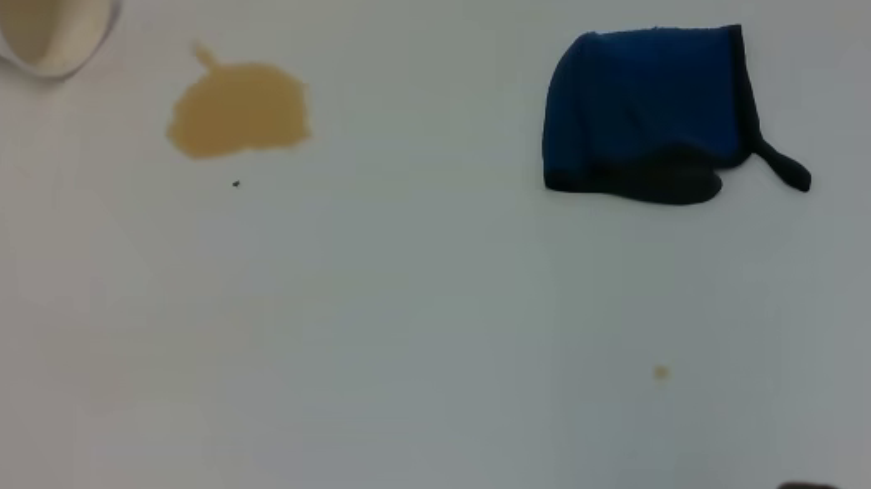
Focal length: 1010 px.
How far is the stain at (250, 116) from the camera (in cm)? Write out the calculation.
Actual size: about 8.5 cm
Edge pixels: (182, 97), (310, 133)
Size in the image = sqrt((310 - 182)^2 + (133 - 97)^2) = 133 px
Depth = focal length * actual size / size in the image = 1010 * 8.5 / 133 = 64.5 cm
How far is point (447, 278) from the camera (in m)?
0.549
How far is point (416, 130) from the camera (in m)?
0.604
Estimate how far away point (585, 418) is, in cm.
50.4
